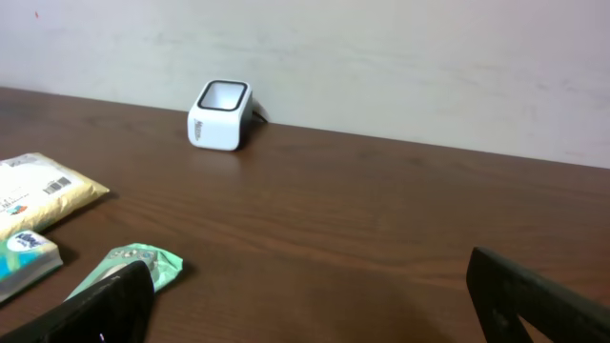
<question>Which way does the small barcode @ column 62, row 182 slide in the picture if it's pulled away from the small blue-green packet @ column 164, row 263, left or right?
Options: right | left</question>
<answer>left</answer>
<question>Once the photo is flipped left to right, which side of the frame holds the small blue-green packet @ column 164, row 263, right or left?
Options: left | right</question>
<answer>right</answer>
